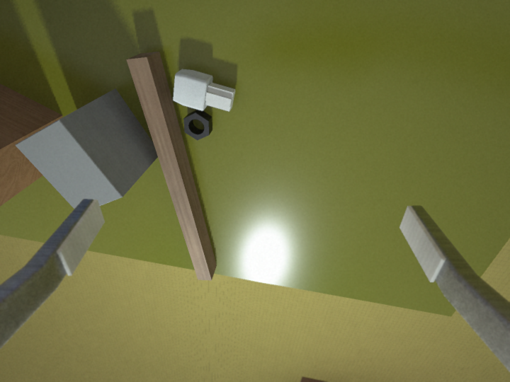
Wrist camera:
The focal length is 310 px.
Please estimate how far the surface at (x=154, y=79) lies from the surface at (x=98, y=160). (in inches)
2.1
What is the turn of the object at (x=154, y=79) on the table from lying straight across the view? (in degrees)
83
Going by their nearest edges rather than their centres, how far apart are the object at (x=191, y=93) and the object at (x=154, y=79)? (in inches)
0.3
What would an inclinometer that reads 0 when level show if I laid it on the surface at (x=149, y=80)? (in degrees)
1
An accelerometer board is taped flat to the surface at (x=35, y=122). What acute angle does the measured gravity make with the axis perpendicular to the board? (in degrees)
90
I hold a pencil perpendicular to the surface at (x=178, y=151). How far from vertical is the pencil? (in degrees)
90
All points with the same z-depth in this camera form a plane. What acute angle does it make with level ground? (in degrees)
35
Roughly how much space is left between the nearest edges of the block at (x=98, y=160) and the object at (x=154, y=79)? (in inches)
0.3
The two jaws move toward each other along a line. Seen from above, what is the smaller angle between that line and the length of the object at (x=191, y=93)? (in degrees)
12
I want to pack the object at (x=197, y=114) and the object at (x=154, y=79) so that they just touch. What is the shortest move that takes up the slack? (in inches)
0.3
